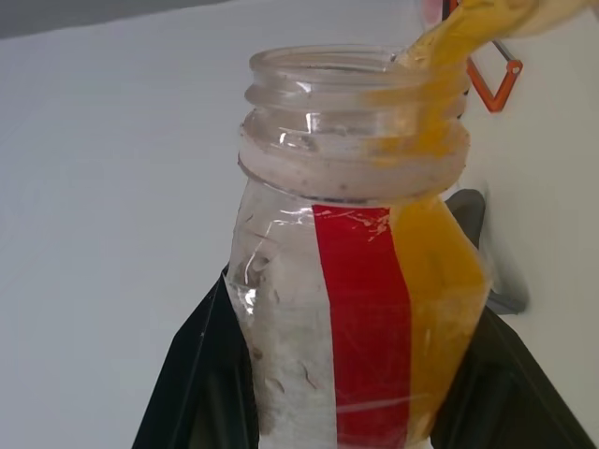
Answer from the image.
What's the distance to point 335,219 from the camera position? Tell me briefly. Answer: Somewhere near 6.5 centimetres.
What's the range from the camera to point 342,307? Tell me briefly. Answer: Somewhere near 6.0 centimetres.
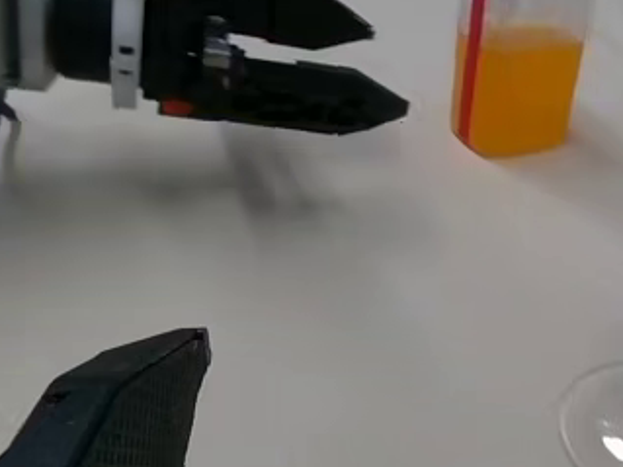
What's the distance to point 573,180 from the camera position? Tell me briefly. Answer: Somewhere near 36.7 centimetres.
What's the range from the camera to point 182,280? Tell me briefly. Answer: Somewhere near 29.9 centimetres.
